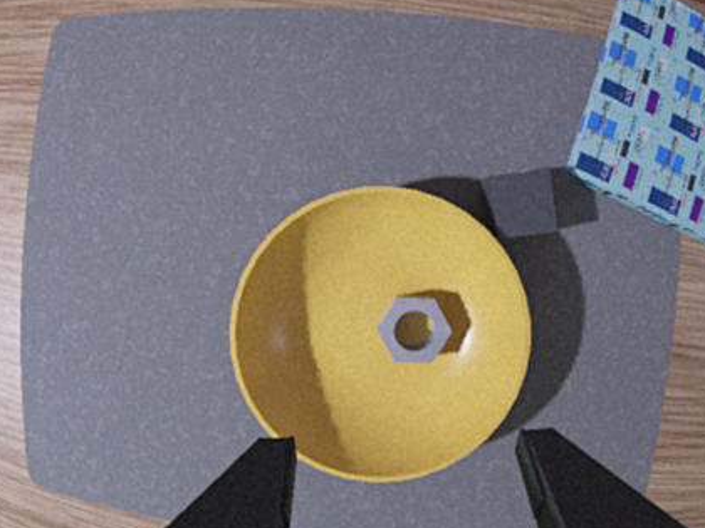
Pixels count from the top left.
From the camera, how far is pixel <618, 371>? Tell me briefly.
The depth of pixel <618, 371> is 13.2 in.
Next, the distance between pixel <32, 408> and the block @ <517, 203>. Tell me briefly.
Pixel <32, 408> and the block @ <517, 203> are 14.8 in apart.
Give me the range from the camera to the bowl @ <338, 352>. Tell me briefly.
From the lens, the bowl @ <338, 352> is about 13.5 in away.
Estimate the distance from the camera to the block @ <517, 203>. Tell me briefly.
The block @ <517, 203> sits 11.9 in from the camera.
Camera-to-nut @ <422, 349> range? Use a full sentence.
The nut @ <422, 349> has a depth from the camera of 12.6 in.
